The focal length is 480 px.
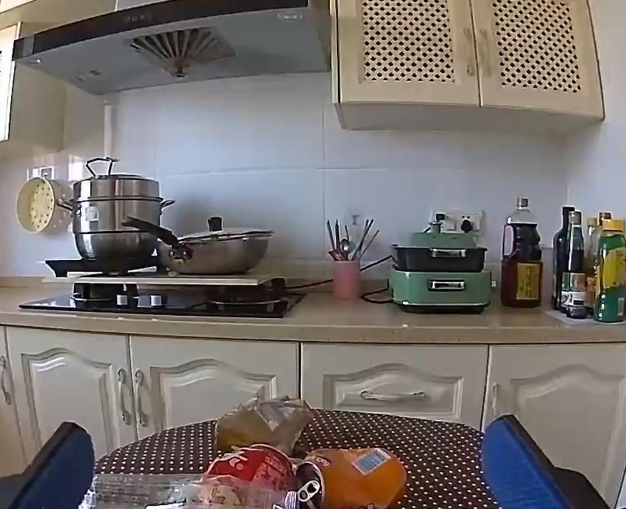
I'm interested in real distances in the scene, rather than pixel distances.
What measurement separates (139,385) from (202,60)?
99.5 cm

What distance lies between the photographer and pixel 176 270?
49.02 inches

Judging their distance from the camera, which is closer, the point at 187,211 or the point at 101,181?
the point at 101,181

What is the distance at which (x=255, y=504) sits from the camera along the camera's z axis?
0.34 meters

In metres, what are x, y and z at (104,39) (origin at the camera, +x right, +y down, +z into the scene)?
(-0.564, -0.604, 1.164)

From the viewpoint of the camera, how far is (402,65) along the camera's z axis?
4.000 ft

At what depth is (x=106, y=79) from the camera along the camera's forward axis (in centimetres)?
152.8

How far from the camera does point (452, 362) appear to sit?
38.69 inches

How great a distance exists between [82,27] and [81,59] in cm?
16.6

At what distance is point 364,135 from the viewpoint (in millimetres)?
1551

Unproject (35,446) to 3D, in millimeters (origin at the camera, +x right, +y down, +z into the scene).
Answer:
(-788, 540, 1142)

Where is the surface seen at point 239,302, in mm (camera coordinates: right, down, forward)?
(-196, 125, 1281)

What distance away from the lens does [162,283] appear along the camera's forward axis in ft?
3.93

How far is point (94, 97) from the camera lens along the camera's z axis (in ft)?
5.51

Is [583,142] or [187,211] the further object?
[187,211]

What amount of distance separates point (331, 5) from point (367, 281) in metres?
0.83

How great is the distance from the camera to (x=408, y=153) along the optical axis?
1.53 meters

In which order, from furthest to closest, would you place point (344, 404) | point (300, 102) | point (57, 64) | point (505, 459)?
point (300, 102), point (57, 64), point (344, 404), point (505, 459)

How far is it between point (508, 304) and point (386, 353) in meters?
0.45

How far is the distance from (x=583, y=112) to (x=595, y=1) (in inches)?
13.81

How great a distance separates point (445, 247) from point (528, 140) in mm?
671

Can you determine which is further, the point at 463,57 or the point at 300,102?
the point at 300,102

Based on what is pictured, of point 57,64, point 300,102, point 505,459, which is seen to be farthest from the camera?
point 300,102
